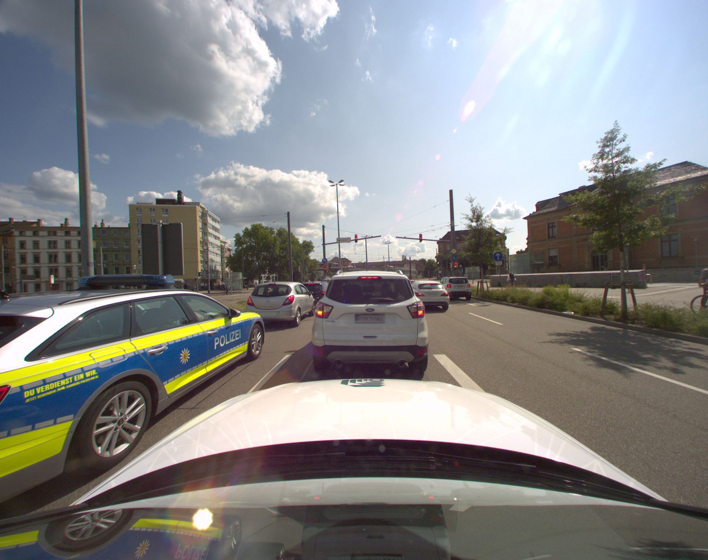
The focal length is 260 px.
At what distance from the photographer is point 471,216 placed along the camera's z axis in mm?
20075

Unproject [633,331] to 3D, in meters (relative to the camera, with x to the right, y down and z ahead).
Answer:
(7.38, 1.41, 7.13)

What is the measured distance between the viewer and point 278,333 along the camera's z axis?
25.5ft

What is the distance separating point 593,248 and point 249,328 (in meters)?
11.6

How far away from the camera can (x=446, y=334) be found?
283 inches

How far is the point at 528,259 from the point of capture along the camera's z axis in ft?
119

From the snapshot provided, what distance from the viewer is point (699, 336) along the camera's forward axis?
593cm

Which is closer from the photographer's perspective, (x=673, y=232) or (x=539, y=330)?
(x=539, y=330)

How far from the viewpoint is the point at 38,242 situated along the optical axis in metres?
65.3

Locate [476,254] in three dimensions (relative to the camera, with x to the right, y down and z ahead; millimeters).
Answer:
(8593, -1736, 19356)

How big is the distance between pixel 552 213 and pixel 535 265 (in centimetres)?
1187

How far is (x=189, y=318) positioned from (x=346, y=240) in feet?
82.9

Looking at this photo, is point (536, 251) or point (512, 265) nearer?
point (512, 265)

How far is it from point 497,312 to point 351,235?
18.8 metres

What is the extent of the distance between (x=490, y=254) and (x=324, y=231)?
16.1m

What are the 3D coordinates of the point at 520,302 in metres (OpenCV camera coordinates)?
(8.31, 1.23, 13.63)

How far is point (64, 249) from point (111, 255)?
32.4 feet

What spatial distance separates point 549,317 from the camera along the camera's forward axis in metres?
9.72

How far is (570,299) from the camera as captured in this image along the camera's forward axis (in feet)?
36.8

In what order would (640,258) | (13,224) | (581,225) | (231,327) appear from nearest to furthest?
(231,327) < (581,225) < (640,258) < (13,224)

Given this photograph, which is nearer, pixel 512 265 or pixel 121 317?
pixel 121 317

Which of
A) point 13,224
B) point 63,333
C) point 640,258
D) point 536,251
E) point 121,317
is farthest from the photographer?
point 13,224

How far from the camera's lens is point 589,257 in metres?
37.0
